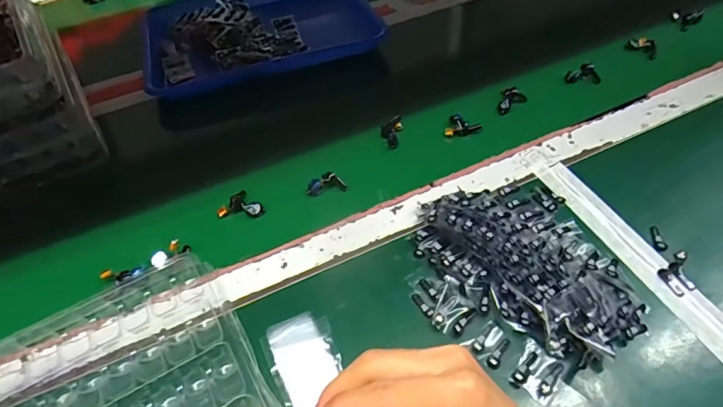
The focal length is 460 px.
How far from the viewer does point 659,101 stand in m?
0.55

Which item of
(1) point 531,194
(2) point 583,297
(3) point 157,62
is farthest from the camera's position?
(3) point 157,62

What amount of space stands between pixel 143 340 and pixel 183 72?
15.31 inches

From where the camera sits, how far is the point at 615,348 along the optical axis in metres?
0.37

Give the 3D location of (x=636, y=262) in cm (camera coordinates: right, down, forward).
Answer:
(25.0, 5.4, 42.0)

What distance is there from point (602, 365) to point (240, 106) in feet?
1.74

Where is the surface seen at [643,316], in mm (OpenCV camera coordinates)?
(237, 95, 388)

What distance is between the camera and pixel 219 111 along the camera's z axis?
0.65m

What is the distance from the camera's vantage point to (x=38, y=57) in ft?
1.57

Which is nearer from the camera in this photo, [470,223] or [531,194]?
[470,223]

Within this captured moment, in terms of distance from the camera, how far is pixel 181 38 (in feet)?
2.17

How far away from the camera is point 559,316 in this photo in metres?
0.36

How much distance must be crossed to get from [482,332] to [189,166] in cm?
46.1

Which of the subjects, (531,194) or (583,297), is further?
(531,194)

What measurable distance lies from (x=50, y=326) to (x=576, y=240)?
1.554 feet

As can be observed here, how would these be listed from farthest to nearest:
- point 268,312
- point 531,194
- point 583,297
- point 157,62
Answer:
point 157,62
point 531,194
point 268,312
point 583,297

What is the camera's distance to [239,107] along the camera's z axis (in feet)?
2.13

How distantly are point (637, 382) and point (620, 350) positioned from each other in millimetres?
25

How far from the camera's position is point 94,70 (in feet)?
4.29

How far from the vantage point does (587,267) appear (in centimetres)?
40.9

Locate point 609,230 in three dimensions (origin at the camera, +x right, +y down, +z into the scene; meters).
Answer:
(0.241, 0.026, 0.448)

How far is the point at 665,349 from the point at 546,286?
4.18 inches

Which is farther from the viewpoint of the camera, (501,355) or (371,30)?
(371,30)
